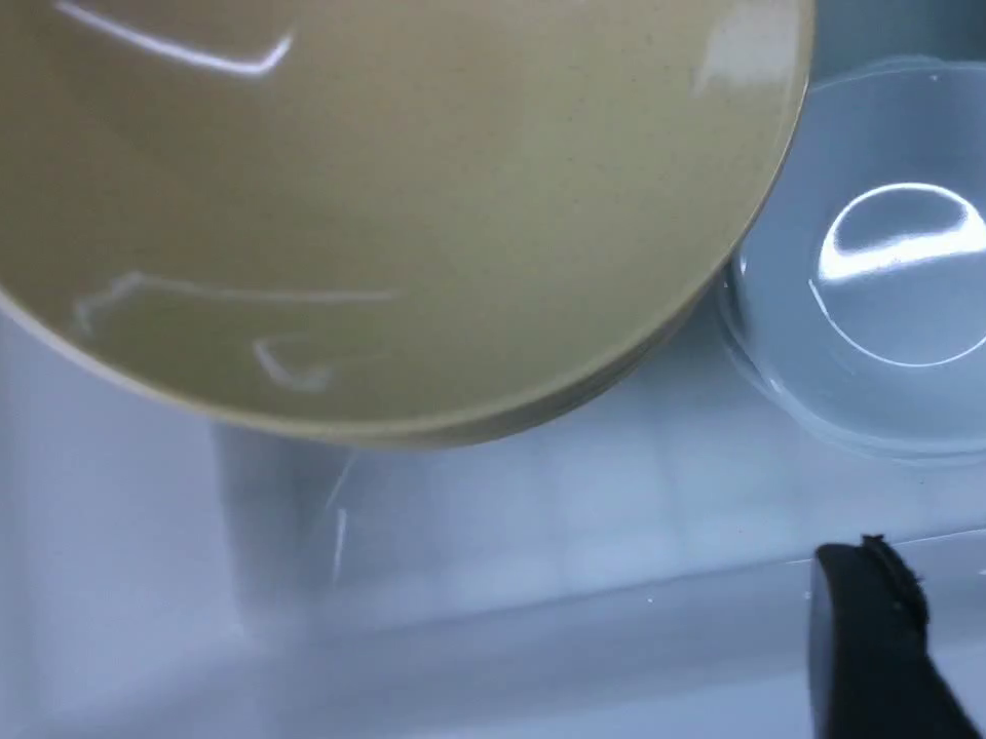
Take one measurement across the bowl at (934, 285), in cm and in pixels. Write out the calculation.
True size ≈ 13.0 cm
Opposite edges: (931, 61), (931, 458)
Size in pixels = 458 − 61 = 397 px
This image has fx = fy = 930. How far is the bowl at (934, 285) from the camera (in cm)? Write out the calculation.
Distance = focal length × true size ÷ size in pixels = 930 × 13.0 ÷ 397 = 30.5 cm
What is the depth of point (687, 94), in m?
0.260
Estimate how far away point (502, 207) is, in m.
0.285
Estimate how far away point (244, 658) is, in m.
0.364
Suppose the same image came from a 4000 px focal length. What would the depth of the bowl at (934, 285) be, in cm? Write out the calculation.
Distance = focal length × true size ÷ size in pixels = 4000 × 13.0 ÷ 397 = 131.0 cm
